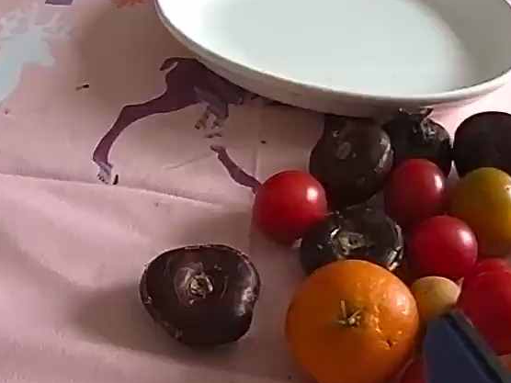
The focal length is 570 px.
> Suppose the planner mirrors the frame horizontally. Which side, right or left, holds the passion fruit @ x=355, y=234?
Left
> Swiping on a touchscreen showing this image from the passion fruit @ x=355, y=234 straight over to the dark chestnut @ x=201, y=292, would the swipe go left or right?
Left
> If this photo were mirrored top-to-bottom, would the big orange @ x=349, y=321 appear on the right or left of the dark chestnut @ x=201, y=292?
Right
